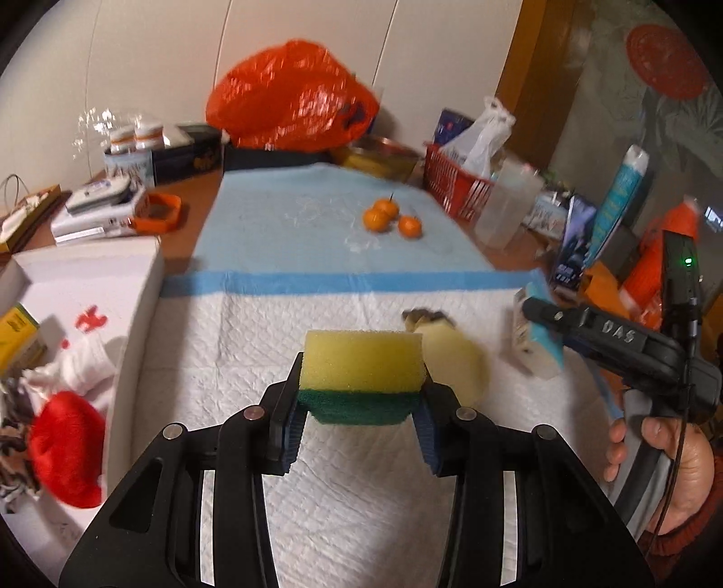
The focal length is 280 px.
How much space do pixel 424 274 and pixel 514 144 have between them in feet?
2.190

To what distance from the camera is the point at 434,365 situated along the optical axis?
0.158 metres

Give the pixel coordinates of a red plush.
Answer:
(66, 448)

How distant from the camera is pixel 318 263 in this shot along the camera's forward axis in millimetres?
293

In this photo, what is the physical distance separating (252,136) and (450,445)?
51.1cm

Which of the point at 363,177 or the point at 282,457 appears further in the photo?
the point at 363,177

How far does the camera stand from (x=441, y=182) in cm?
49.5

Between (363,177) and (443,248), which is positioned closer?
(443,248)

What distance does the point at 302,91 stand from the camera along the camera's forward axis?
14.44 inches

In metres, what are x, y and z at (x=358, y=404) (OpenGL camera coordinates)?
(0.000, -0.038, -0.093)

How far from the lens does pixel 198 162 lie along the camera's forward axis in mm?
384

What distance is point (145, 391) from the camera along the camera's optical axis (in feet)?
0.478

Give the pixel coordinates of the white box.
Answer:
(91,290)

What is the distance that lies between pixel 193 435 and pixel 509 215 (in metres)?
0.461

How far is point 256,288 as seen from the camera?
0.804 feet

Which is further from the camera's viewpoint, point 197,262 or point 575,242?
point 575,242

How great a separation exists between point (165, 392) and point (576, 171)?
142.1 cm

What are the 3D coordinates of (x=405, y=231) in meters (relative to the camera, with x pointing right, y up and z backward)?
(0.064, 0.088, -0.369)

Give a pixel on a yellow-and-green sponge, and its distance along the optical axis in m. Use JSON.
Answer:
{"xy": [362, 378], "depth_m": 0.086}

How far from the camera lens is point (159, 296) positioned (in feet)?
0.679
